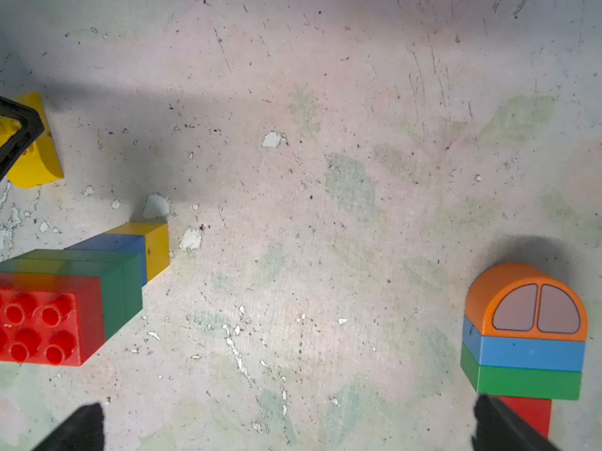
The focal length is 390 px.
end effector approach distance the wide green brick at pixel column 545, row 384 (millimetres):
111
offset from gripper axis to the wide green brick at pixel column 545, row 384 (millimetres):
right by 170, down by 123
